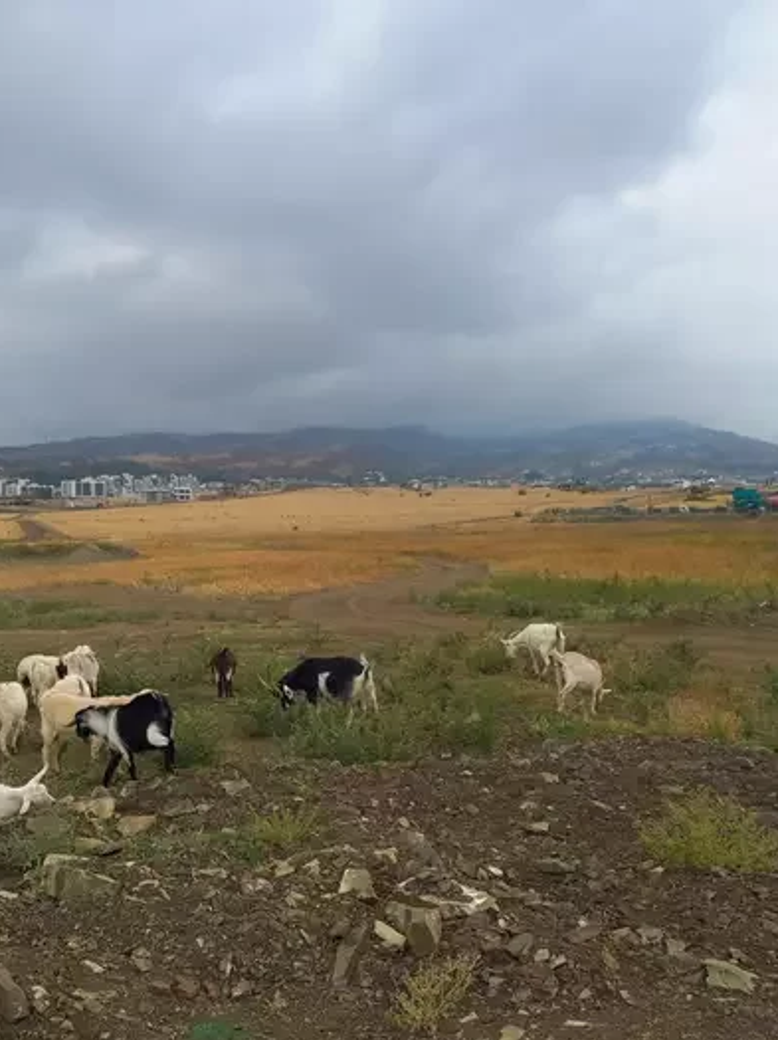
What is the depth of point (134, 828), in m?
8.250
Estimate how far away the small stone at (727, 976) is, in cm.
608.2
